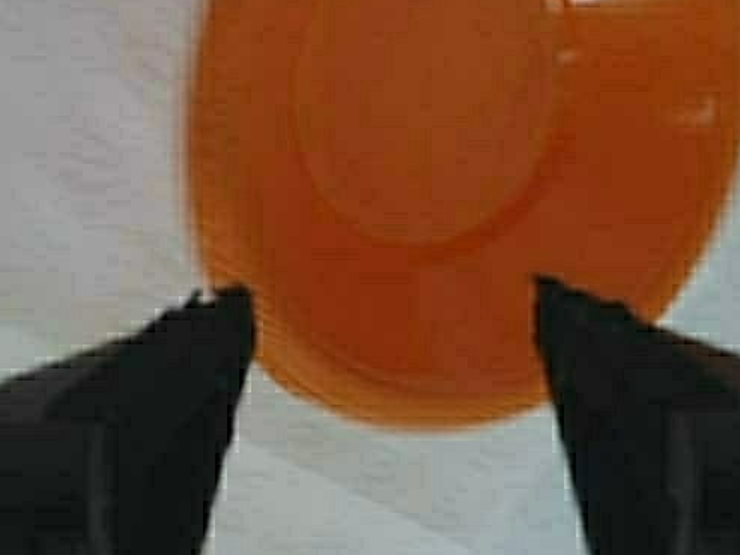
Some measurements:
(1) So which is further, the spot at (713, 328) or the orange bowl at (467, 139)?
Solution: The spot at (713, 328)
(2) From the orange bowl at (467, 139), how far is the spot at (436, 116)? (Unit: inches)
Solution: 0.5 inches
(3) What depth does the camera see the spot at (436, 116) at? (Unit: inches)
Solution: 10.7 inches
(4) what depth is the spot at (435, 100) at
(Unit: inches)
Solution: 10.6 inches
